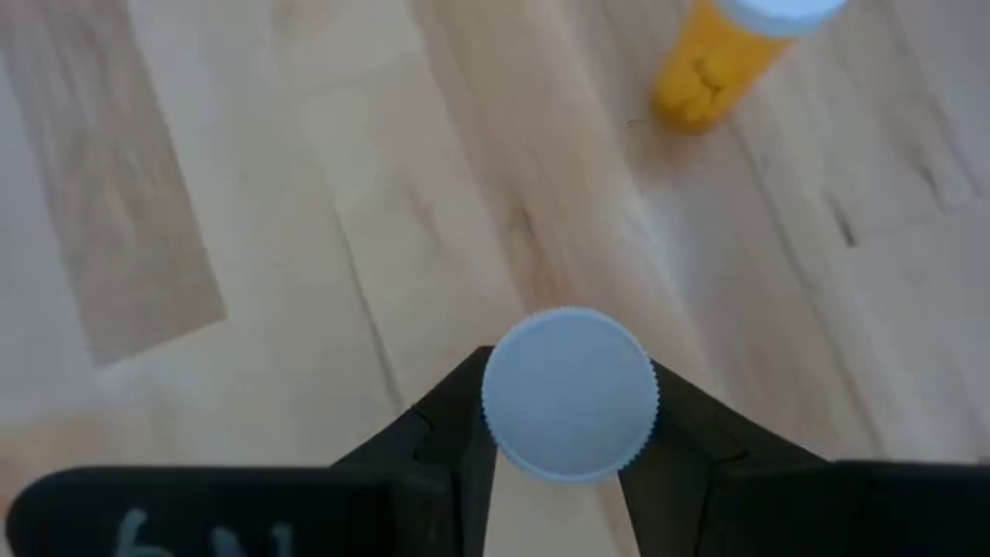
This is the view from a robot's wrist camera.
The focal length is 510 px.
How far should the hand move laterally to line up with the small orange white-capped medicine bottle? Reply in plain English. I'd say 3.5 cm right.
Distance between end-effector fingertips and the white cap located at (568, 386)? Reply in plain English. It measures 3.2 cm.
Does pointing the jaws straight at the small orange white-capped medicine bottle require an upward or a downward shift in the gripper camera image? Reply in plain English. Go up.
Tell me the distance from the camera to the small orange white-capped medicine bottle. Reply in plain English. About 9.6 cm.
